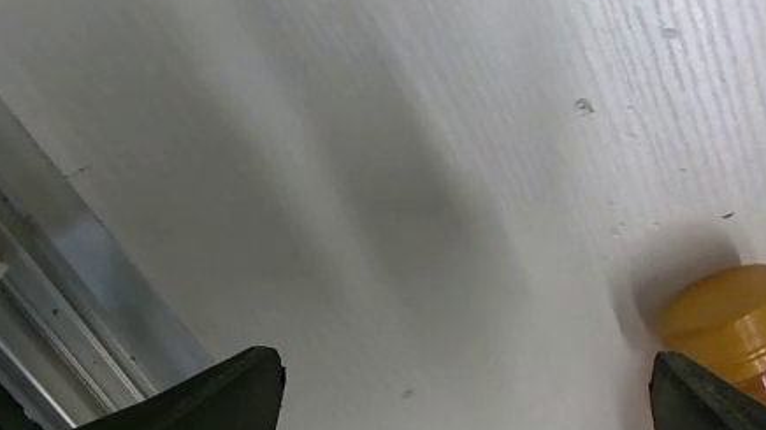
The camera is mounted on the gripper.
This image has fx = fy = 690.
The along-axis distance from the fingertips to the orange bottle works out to 0.03 m.
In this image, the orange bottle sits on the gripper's right.
